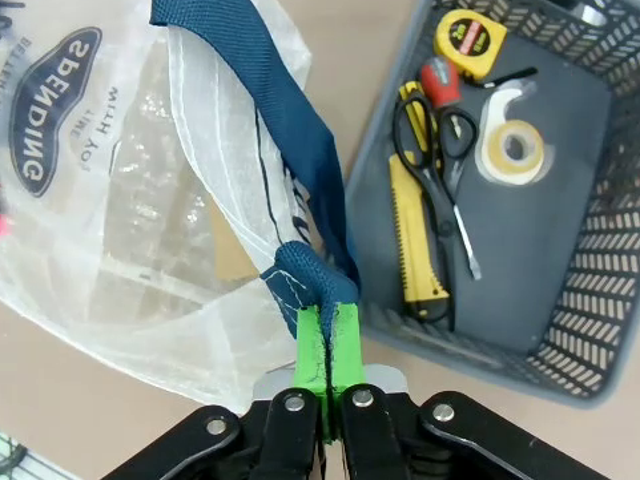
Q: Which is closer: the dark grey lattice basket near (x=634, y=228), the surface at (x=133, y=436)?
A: the dark grey lattice basket near (x=634, y=228)
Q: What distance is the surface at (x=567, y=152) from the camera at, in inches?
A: about 16.0 in
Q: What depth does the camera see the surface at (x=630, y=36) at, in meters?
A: about 0.323 m
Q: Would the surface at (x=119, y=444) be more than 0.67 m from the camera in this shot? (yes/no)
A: no
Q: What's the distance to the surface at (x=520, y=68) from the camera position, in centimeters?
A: about 41.0 cm
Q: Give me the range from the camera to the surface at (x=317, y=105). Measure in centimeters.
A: about 41.3 cm
